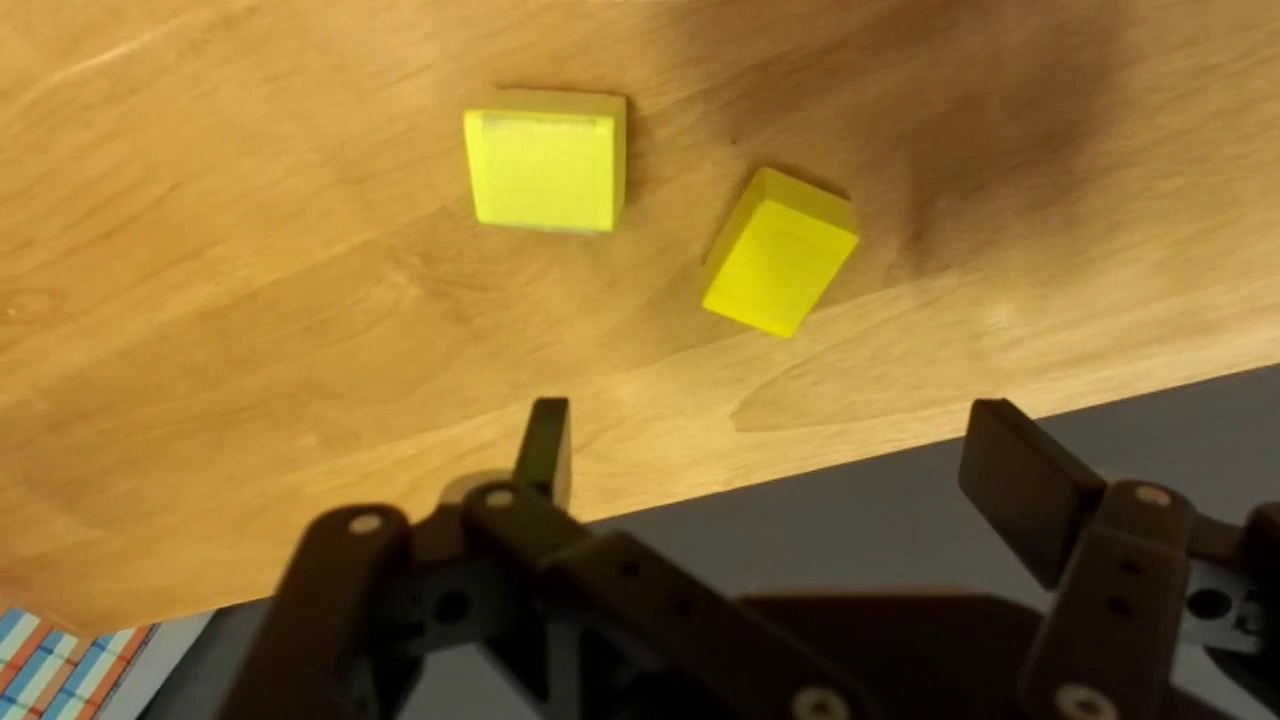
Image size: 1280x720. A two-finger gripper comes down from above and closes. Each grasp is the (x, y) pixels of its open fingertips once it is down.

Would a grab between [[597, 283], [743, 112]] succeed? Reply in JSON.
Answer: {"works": false, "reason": "slips"}

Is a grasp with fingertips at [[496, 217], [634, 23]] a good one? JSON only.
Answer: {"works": true}

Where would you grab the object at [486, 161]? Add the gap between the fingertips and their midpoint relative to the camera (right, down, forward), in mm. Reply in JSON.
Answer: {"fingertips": [[452, 128], [671, 141]], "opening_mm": 55, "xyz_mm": [-21, -57, 184]}

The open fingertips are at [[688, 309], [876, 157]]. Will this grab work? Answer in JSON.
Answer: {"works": true}

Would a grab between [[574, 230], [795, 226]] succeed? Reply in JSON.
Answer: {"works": false, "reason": "finger_hits_object"}

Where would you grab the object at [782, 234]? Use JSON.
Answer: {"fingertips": [[688, 207], [856, 272]]}

